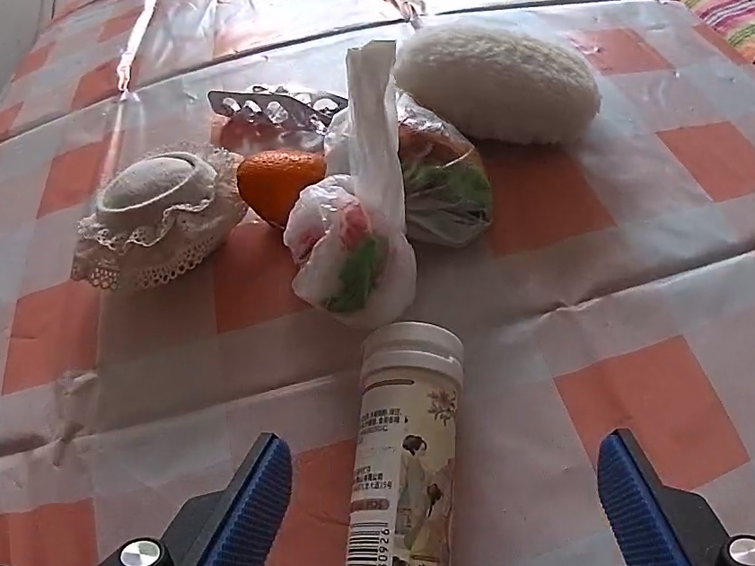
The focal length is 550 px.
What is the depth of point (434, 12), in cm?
34.5
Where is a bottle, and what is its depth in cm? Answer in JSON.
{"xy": [403, 508], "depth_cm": 13.7}
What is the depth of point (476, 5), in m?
0.351
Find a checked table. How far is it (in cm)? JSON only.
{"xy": [666, 346], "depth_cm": 19.5}
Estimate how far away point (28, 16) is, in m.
0.607
